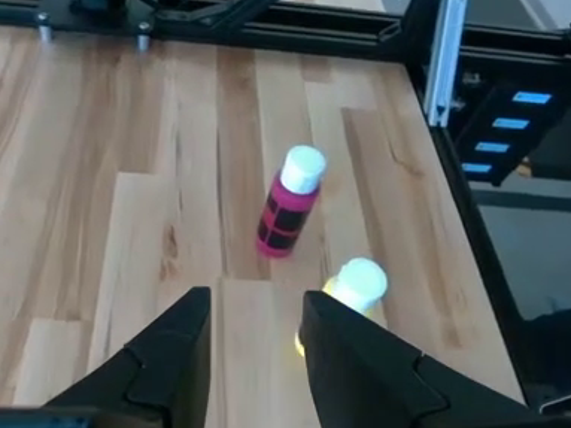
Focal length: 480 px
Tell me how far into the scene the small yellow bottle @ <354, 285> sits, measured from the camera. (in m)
0.281 m

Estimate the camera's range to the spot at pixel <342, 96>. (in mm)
546 mm

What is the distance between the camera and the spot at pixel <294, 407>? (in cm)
32.6 cm

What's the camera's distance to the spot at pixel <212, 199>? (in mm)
419 mm

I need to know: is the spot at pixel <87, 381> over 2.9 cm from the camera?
Yes

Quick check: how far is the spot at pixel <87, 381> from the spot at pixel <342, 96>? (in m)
0.515 m

